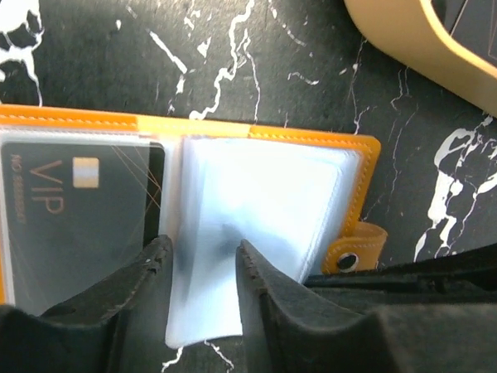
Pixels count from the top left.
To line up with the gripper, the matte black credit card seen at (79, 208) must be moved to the right in this image.
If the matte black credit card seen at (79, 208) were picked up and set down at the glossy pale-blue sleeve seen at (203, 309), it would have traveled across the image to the right.
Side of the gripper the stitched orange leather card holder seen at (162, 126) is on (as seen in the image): left
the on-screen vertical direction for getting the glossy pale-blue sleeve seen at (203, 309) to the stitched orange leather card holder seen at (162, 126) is up
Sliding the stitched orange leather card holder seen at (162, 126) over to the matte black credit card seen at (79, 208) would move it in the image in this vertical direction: down.
